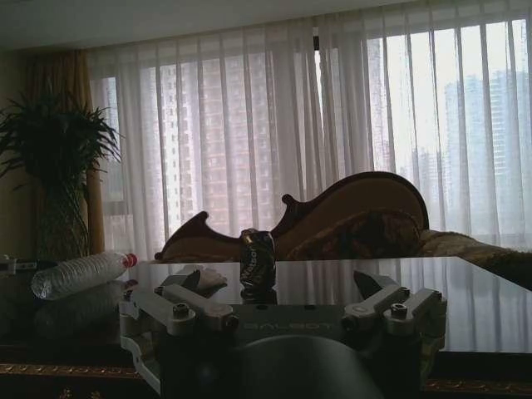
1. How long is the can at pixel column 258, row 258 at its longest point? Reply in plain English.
Maybe 0.10 metres.
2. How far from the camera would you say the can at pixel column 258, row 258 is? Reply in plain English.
That's 0.53 metres.
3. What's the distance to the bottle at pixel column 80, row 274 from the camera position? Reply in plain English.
The camera is 0.58 metres from the bottle at pixel column 80, row 274.
